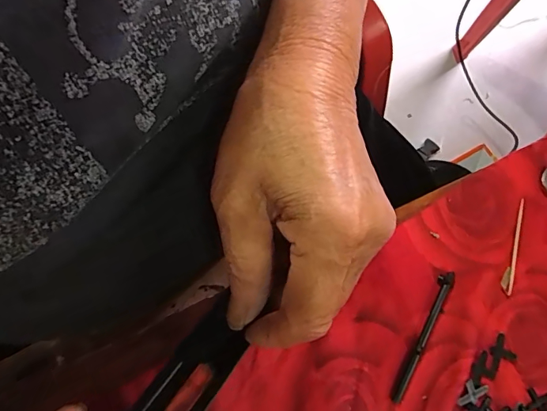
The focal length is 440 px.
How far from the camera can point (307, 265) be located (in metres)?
0.172

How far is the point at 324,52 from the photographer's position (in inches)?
7.58

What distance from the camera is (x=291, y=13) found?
19.4 cm

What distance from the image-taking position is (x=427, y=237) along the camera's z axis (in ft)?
0.896

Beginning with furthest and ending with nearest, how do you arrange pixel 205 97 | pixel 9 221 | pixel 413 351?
pixel 413 351 > pixel 205 97 > pixel 9 221

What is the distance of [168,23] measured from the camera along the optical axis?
7.38 inches

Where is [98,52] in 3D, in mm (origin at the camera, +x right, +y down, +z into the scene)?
(-64, -56, 170)

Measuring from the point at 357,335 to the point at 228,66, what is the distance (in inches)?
6.51

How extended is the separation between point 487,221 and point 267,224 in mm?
155

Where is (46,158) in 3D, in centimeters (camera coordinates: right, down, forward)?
(-8.7, -1.8, 18.0)

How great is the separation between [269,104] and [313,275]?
0.071 m

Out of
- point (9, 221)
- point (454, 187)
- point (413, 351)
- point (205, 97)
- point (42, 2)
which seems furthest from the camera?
point (454, 187)

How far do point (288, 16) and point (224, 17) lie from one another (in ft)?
0.095

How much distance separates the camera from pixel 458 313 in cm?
25.2

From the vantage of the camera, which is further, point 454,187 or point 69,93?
point 454,187

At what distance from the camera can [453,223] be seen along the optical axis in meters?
0.272

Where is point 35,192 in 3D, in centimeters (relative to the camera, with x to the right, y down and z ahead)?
(-9.3, -0.5, 18.5)

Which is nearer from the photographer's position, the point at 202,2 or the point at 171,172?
the point at 202,2

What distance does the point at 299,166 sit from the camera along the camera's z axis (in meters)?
0.174

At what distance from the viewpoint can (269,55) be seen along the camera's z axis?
0.193m

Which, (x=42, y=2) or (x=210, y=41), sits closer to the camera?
(x=42, y=2)

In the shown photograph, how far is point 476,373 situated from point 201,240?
17.3 centimetres

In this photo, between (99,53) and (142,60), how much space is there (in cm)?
2.1
